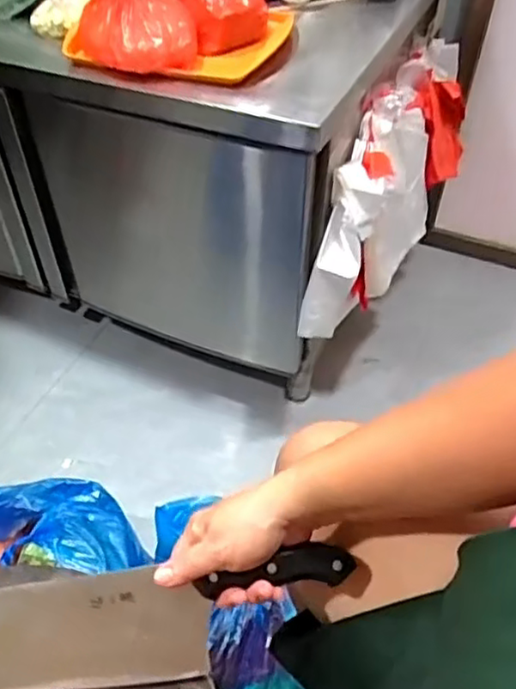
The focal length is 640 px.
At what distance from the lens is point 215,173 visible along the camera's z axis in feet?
3.736

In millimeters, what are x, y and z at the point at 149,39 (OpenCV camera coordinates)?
(-173, -482, 1017)

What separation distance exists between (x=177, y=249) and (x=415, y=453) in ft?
3.247

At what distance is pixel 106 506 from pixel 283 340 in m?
0.538

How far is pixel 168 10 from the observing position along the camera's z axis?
104.1 cm

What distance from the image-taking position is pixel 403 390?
5.752 feet

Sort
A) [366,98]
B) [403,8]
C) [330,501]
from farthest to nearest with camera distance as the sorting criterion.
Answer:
[403,8] > [366,98] > [330,501]

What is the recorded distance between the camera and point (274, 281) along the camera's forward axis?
131.6cm

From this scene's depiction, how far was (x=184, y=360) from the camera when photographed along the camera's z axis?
175.5cm

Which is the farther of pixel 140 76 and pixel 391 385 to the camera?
pixel 391 385

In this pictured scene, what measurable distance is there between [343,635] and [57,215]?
1.169m

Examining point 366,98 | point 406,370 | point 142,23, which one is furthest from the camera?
point 406,370

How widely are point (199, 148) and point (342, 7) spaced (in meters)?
0.438

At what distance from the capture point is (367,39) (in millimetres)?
1268

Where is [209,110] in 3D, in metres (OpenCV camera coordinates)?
(-0.078, -0.367, 1.018)

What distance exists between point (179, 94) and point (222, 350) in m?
0.615

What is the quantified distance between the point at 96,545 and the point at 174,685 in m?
0.611

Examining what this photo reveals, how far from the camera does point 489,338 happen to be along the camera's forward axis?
1.824 meters

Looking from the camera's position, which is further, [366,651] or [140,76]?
[140,76]

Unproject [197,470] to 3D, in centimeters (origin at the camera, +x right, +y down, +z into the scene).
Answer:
(-14.4, 29.4, 147.3)

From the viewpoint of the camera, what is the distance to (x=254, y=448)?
1526 millimetres

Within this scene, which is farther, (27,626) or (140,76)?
(140,76)

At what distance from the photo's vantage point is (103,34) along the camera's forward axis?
1042mm
